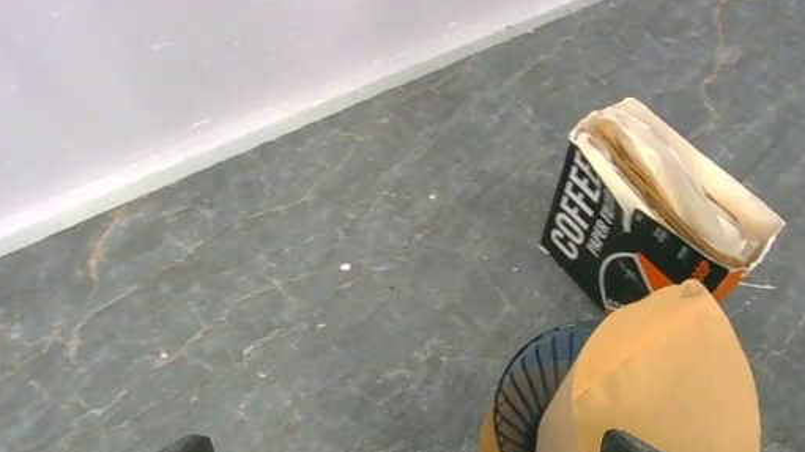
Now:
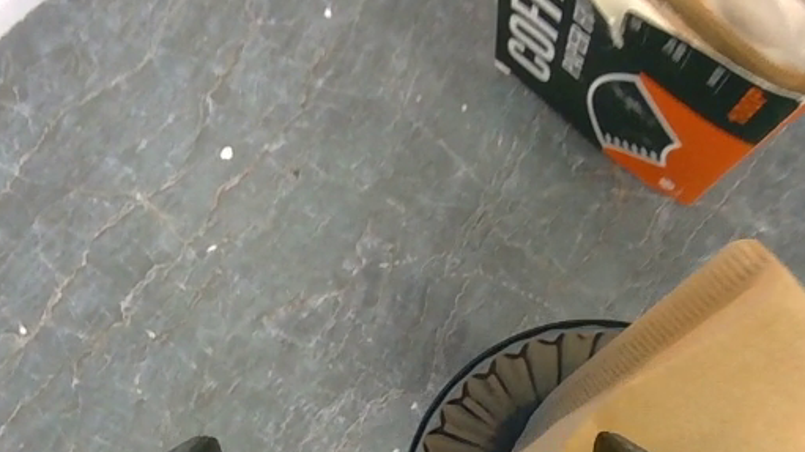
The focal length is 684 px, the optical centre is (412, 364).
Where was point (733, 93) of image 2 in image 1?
[692, 264]
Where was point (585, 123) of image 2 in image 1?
[595, 291]
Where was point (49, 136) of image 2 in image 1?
[221, 233]
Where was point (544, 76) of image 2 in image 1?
[573, 255]
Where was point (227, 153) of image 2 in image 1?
[346, 267]
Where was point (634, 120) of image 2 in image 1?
[629, 285]
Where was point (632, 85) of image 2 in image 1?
[631, 260]
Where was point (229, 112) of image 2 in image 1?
[352, 242]
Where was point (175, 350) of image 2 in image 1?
[277, 389]
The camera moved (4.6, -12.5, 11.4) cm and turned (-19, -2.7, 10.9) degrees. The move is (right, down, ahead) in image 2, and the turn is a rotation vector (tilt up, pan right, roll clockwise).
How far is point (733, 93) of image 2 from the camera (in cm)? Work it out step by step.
In image 1: (692, 264)
Lens distortion: small
Corrected for the turn = (692, 264) rotated by (19, 2.7, -10.9) degrees = (718, -59)
Parallax in y = -59 − 93 = -152 px
Pixels from centre = -59 − 364 = -423 px
Depth = (focal length × move down − pixels from centre × move ahead) / parallax = (684 × (-12.5) − (-423) × 11.4) / (-152) = (-8550 − (-4822.2)) / (-152) = -3727.8 / (-152) = 24.5 cm
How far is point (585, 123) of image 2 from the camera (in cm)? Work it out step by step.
In image 1: (595, 291)
Lens distortion: small
Corrected for the turn = (595, 291) rotated by (19, 2.7, -10.9) degrees = (609, -1)
Parallax in y = -1 − 123 = -124 px
Pixels from centre = -1 − 364 = -365 px
Depth = (focal length × move down − pixels from centre × move ahead) / parallax = (684 × (-12.5) − (-365) × 11.4) / (-124) = (-8550 − (-4161)) / (-124) = -4389 / (-124) = 35.4 cm
